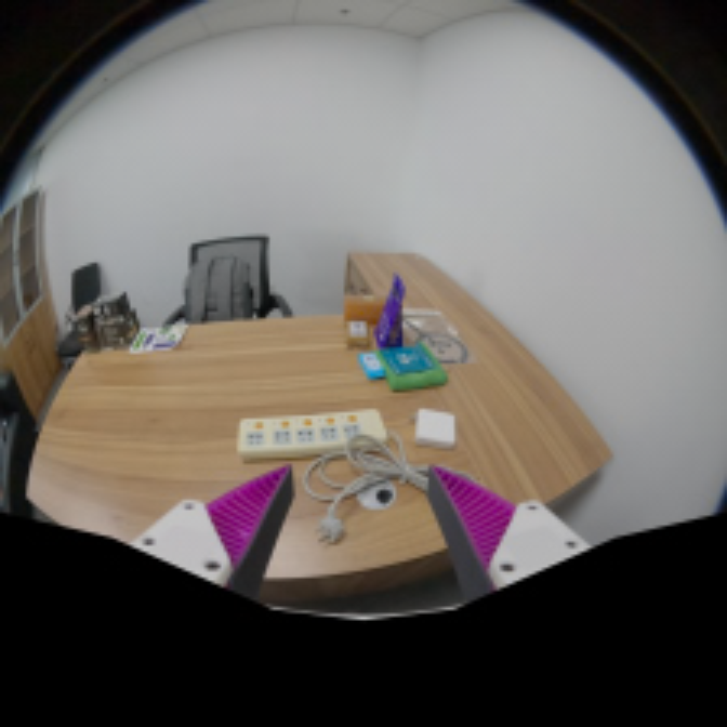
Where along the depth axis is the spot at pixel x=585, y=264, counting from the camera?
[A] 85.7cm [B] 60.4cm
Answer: B
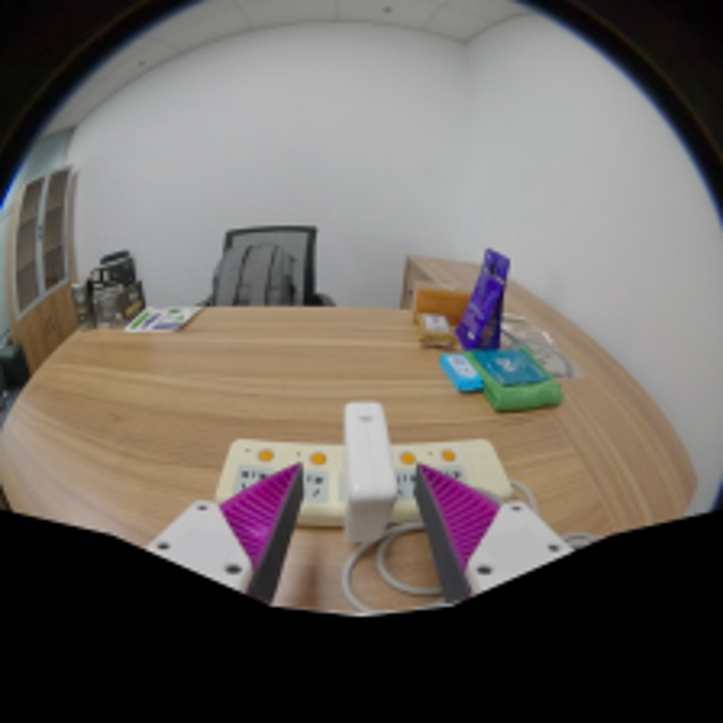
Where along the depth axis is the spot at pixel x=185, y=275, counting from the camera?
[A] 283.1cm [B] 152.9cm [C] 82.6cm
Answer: B
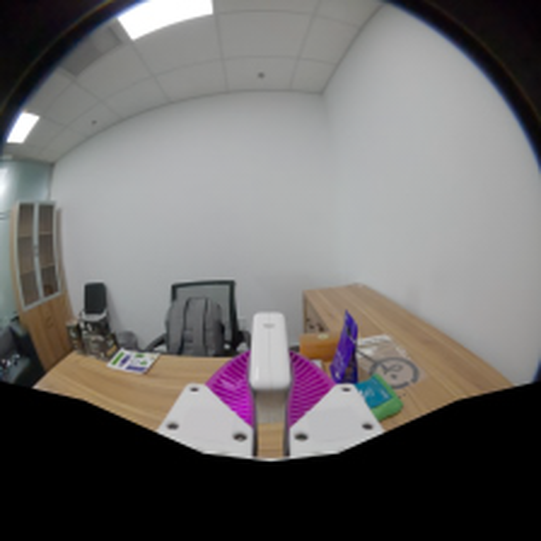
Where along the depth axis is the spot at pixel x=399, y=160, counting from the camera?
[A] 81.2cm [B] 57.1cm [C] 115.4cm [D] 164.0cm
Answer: A
